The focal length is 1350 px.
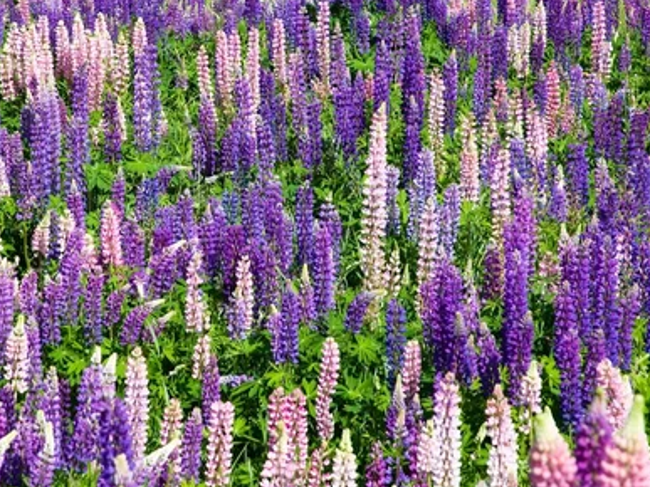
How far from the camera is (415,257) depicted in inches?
312

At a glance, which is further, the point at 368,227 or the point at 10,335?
the point at 368,227

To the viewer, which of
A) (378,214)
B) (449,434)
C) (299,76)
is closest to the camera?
(449,434)

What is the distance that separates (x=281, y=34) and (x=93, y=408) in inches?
235

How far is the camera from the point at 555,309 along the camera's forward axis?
6534 mm

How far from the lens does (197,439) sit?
541cm

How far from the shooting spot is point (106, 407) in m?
4.58

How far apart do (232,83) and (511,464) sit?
5801 mm

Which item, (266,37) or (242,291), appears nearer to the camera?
(242,291)

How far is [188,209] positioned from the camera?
7624 millimetres

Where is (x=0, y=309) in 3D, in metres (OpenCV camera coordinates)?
(-1.58, 0.32, 6.52)

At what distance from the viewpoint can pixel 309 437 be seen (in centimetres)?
611

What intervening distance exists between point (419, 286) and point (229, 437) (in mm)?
2111

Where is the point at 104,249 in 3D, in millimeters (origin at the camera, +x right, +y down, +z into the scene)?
(-1189, 32, 7255)

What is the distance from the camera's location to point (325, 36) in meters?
11.1

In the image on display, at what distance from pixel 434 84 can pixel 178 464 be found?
15.2 feet

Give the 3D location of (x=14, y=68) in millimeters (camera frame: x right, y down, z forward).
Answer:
(-2402, -1357, 10360)

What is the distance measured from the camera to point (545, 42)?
1151 centimetres

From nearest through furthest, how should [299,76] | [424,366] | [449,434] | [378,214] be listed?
[449,434], [424,366], [378,214], [299,76]

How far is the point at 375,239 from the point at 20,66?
4.09 m

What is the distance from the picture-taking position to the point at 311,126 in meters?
9.20

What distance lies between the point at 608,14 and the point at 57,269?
21.0 feet

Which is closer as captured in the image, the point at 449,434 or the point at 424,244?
the point at 449,434
